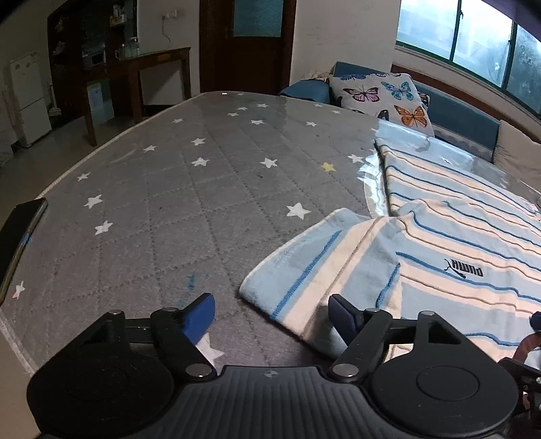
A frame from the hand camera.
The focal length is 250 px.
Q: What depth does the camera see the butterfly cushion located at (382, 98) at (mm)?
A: 1241
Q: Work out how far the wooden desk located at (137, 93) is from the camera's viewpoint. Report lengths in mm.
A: 1416
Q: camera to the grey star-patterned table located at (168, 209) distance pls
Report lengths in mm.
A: 238
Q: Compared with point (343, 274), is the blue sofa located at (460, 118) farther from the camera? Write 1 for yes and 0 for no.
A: 1
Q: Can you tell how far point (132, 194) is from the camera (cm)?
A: 25.4
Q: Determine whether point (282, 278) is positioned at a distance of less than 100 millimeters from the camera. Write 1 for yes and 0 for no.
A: 0
